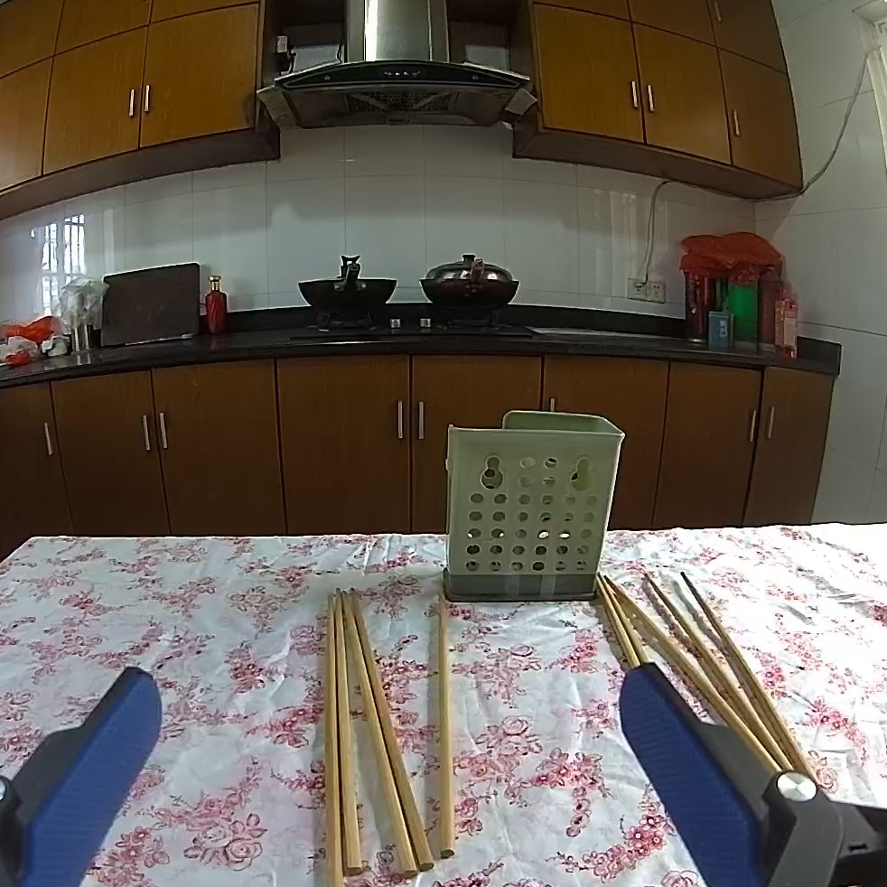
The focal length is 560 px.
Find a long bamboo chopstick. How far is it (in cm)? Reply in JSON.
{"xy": [374, 689], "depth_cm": 33.6}
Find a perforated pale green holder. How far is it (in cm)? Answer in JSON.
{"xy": [529, 486], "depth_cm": 40.7}
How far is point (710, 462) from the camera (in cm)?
160.7
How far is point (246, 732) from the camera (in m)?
0.301
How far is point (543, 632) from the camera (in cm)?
40.0
